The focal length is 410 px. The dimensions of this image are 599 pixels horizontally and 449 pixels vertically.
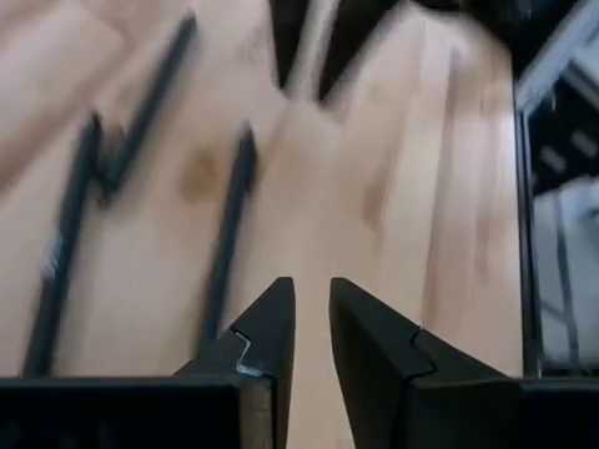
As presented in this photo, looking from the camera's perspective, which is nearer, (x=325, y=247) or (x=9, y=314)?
(x=9, y=314)

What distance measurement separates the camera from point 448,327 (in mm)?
263

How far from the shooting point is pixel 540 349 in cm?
29.2

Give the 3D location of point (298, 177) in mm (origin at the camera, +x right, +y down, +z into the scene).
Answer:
(-1, -29, 249)

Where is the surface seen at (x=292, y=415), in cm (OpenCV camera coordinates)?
(-0.3, 8.9, 18.6)

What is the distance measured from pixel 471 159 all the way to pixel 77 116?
31.1 cm

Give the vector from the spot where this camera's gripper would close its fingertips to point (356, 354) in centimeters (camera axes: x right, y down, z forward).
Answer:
(0.6, 0.6, -2.9)

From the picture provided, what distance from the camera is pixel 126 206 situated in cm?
18.6

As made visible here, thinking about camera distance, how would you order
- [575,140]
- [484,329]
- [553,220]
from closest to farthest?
1. [484,329]
2. [575,140]
3. [553,220]

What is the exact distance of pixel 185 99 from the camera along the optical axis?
0.229m

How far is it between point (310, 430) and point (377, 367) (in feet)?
0.451

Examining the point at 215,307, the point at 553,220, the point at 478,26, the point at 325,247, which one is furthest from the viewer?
the point at 553,220

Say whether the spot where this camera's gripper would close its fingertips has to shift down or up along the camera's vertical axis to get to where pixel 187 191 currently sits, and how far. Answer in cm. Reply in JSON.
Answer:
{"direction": "up", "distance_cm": 3.7}

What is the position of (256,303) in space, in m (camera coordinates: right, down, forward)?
(-0.009, 0.017, 0.086)

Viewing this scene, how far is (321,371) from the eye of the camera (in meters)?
0.203

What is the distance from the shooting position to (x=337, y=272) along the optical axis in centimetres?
23.4

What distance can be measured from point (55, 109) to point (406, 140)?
24.3 centimetres

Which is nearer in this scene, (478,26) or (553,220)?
(478,26)

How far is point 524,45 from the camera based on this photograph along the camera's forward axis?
0.501 m

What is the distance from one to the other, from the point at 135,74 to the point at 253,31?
0.103 metres

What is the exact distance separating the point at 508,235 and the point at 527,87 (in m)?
0.225

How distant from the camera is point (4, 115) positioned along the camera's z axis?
0.571 feet

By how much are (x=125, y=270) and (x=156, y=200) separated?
3.9 cm

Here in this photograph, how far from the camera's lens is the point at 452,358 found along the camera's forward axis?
0.065 metres

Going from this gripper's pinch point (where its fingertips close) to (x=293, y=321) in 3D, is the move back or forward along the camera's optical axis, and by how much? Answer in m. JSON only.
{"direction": "back", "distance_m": 0.027}

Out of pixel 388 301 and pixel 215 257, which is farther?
pixel 388 301

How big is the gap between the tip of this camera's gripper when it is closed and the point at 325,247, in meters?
0.128
